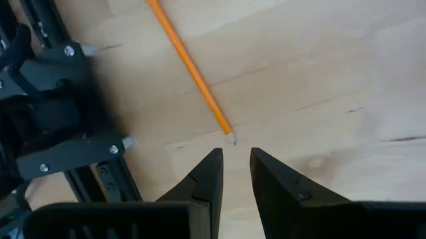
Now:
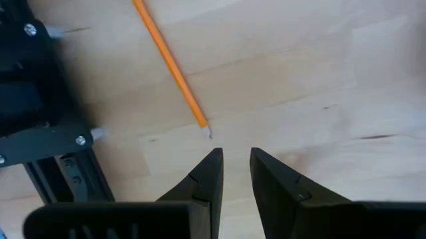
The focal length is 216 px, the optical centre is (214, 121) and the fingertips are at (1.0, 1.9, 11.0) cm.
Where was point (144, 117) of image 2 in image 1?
[171, 126]
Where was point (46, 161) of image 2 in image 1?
[83, 169]
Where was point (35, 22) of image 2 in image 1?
[73, 44]
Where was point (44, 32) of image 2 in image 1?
[81, 52]
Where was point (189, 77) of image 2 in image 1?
[212, 86]
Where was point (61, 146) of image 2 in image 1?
[96, 155]
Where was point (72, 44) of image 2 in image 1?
[105, 61]
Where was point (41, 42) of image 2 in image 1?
[78, 62]
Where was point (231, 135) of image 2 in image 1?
[256, 141]
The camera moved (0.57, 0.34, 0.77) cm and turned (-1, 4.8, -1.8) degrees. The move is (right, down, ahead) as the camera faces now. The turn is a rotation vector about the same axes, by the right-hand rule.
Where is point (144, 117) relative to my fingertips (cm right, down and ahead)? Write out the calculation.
Same point in image 1: (171, 126)
Lens distortion: small
With the camera's turn undone = (171, 126) rotated by (1, -4.8, 1.8) degrees = (152, 121)
Parallax in x = 152 - 144 = 8 px, too small to triangulate
Depth by eye ≈ 22.3 cm
Right of the camera = (x - centre x) × depth / focal length = (144 - 214) × 22.3 / 216 = -7.2 cm
Down from the camera = (y - centre y) × depth / focal length = (117 - 121) × 22.3 / 216 = -0.4 cm
Offset = (right, down, depth) - fingertips = (-7.2, -0.4, 22.3) - (1.0, 1.9, 11.0) = (-8.2, -2.3, 11.3) cm
Is that point where the fingertips would close? no
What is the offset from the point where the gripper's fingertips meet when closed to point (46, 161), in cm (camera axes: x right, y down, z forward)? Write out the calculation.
Same point in image 1: (83, 169)
Lens distortion: small
With the camera's turn undone = (83, 169) rotated by (1, -4.8, 1.8) degrees = (56, 163)
Parallax in x = 56 - 46 = 10 px
Pixels from centre = 56 - 214 = -158 px
Depth = (focal length × move right - pixels from centre × move ahead) / parallax = (216 × 0.57 - (-158) × 0.77) / 10 = (123.12 - (-121.66)) / 10 = 244.78 / 10 = 24.5 cm
Right of the camera ≈ -19.3 cm
Down from the camera ≈ 4.6 cm
Offset = (right, down, depth) - fingertips = (-19.3, 4.6, 24.5) - (1.0, 1.9, 11.0) = (-20.3, 2.7, 13.5) cm
Is that point where the fingertips would close? no
